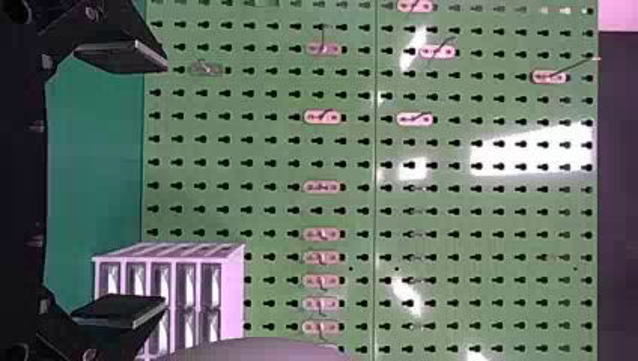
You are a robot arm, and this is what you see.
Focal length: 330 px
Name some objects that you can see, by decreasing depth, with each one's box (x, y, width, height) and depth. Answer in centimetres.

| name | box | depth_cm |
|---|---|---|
| pink pegboard hook | [531, 69, 36, 15] | 70.0 |
| pink pegboard hook | [420, 44, 36, 16] | 69.9 |
| pink pegboard hook | [397, 113, 36, 13] | 69.9 |
| pink pegboard hook | [305, 42, 38, 14] | 69.3 |
| pink pegboard hook | [302, 180, 40, 14] | 69.3 |
| green pegboard | [143, 0, 454, 361] | 69.2 |
| pink pegboard hook | [304, 251, 36, 15] | 68.8 |
| pink pegboard hook | [302, 227, 40, 15] | 68.8 |
| pink pegboard hook | [304, 108, 38, 17] | 68.8 |
| pink pegboard hook | [302, 274, 38, 16] | 68.6 |
| pink pegboard hook | [304, 296, 36, 18] | 68.5 |
| pink pegboard hook | [302, 319, 38, 19] | 68.5 |
| white drawer organizer | [93, 242, 151, 117] | 53.2 |

